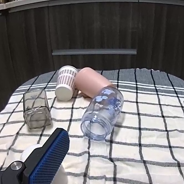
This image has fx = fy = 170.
From the camera, how far is the pink cup near 93,82? Reply in plain English. Answer: I'd estimate 46.2 centimeters.
The small table near 160,85 and the spot at pixel 100,65: which of them is farther from the lens? Reply in plain English. Answer: The spot at pixel 100,65, by depth.
The spot at pixel 102,78 is how far from the camera? Reply in plain English. Answer: About 46.2 centimeters.
Depth of the patterned paper cup near 65,82 minus depth of the spot at pixel 58,145? Reply in plain English. Answer: Roughly 37.9 centimeters farther from the camera.
Given the spot at pixel 105,125 and the spot at pixel 34,58, return the one closer to the camera. Reply in plain English. Answer: The spot at pixel 105,125 is nearer the lens.
